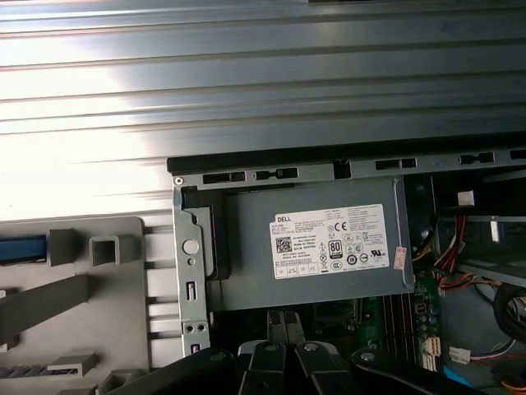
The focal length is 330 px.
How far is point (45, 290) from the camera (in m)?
0.286
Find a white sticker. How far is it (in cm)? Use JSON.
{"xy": [334, 240], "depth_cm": 21.6}
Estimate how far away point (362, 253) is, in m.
0.217
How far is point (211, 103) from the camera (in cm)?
38.0
